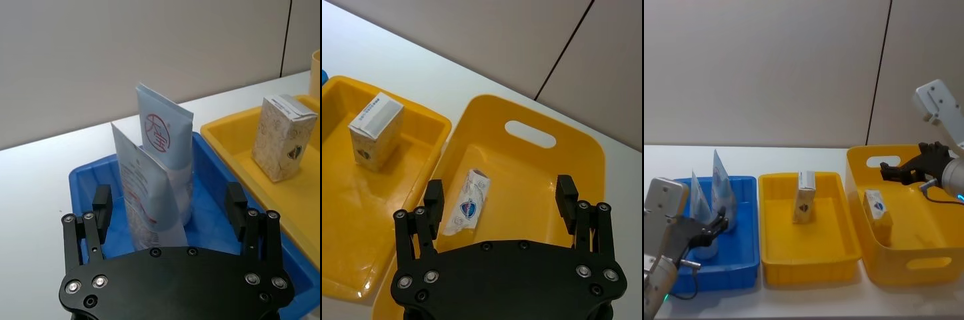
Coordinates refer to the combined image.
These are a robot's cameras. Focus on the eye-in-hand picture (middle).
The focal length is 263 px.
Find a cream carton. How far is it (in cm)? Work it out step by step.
Pixel: (376, 130)
Edge pixels: (352, 120), (391, 137)
Span in pixels = sqrt((391 - 352)**2 + (137 - 120)**2) = 43 px
Actual span ~ 5.1 cm
Depth = focal length * actual span / span in pixels = 263 * 5.1 / 43 = 31.2 cm
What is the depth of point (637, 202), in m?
0.473
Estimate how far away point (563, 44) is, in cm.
40.5
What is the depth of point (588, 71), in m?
0.423
